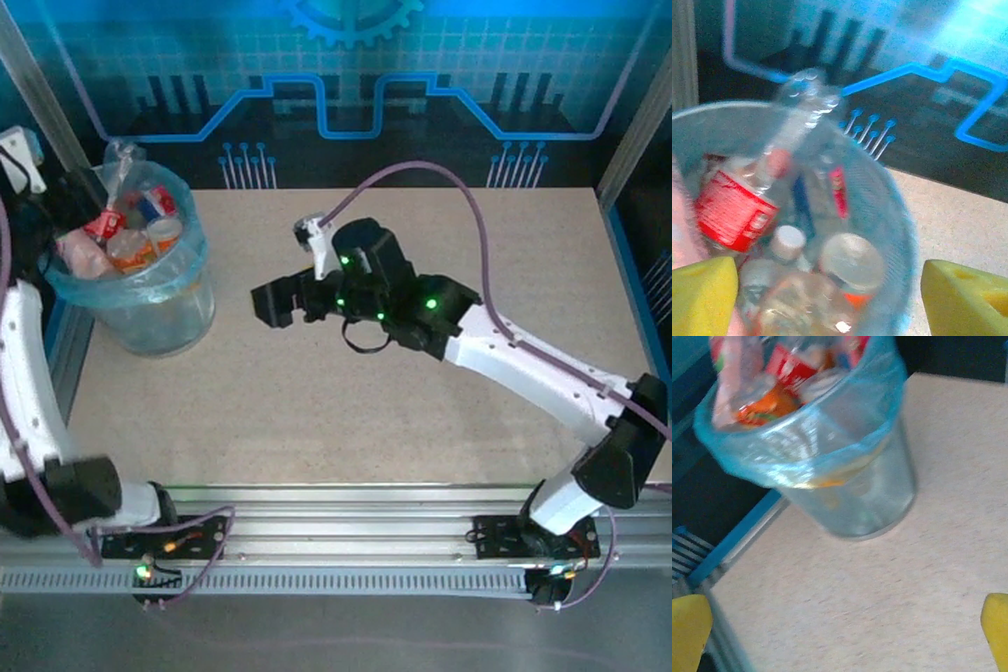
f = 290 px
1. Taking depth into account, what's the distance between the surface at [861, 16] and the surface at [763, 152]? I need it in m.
0.310 meters
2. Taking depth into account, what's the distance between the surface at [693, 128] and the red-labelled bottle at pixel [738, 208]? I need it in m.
0.099 meters
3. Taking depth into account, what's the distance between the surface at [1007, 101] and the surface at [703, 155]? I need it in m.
0.517 meters
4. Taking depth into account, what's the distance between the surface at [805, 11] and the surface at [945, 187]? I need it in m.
0.510 meters
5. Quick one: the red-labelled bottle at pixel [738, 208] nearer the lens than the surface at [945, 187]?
Yep
